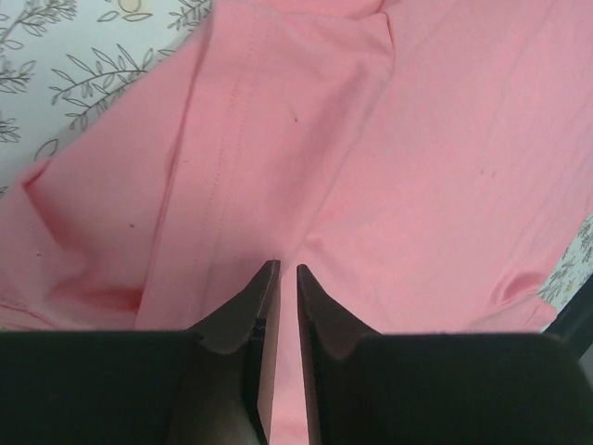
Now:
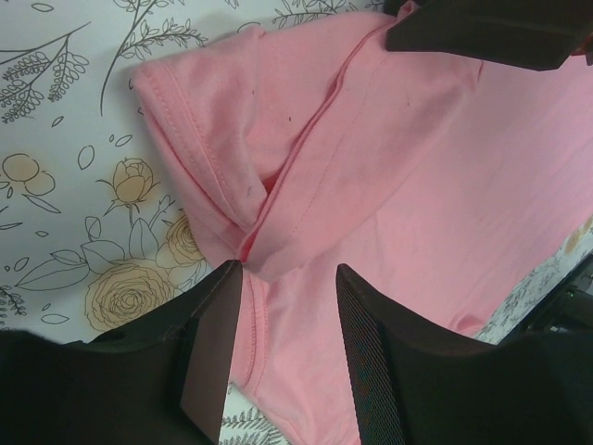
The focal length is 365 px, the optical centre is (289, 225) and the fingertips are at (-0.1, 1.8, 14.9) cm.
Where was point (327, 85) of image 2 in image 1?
[166, 162]
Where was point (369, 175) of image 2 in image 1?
[259, 238]
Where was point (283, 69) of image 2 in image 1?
[91, 185]
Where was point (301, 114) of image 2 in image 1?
[147, 211]
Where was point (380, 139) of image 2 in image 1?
[265, 184]
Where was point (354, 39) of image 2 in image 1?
[179, 94]
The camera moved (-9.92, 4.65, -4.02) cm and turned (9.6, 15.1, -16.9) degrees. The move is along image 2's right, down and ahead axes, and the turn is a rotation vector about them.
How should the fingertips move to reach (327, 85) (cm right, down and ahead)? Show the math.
In image 1: (166, 162)
Lens distortion: small
With the camera's turn undone = (166, 162) rotated by (-9.6, -15.1, 16.9) degrees = (70, 168)
Parallax in x = 70 − 327 = -257 px
Pixels from centre = 70 − 289 = -219 px
Depth = (focal length × move right − pixels from centre × move ahead) / parallax = (365 × (-9.92) − (-219) × (-4.02)) / (-257) = (-3620.8 − 880.38) / (-257) = -4501.18 / (-257) = 17.5 cm
Right of the camera = (x − centre x) × depth / focal length = (327 − 289) × 17.5 / 365 = 1.8 cm
Down from the camera = (y − centre y) × depth / focal length = (85 − 225) × 17.5 / 365 = -6.7 cm
From the fingertips = (right, down, depth) − fingertips = (1.8, -6.7, 17.5) − (-0.1, 1.8, 14.9) = (1.9, -8.5, 2.6) cm
Between the fingers? no
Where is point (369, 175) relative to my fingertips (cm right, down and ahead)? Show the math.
In image 1: (259, 238)
Lens distortion: small
With the camera's turn undone = (259, 238) rotated by (-9.6, -15.1, 16.9) degrees = (145, 277)
Parallax in x = 145 − 369 = -224 px
Pixels from centre = 145 − 289 = -144 px
Depth = (focal length × move right − pixels from centre × move ahead) / parallax = (365 × (-9.92) − (-144) × (-4.02)) / (-224) = (-3620.8 − 578.88) / (-224) = -4199.68 / (-224) = 18.7 cm
Right of the camera = (x − centre x) × depth / focal length = (369 − 289) × 18.7 / 365 = 4.1 cm
Down from the camera = (y − centre y) × depth / focal length = (175 − 225) × 18.7 / 365 = -2.6 cm
From the fingertips = (right, down, depth) − fingertips = (4.1, -2.6, 18.7) − (-0.1, 1.8, 14.9) = (4.2, -4.4, 3.8) cm
Between the fingers? no
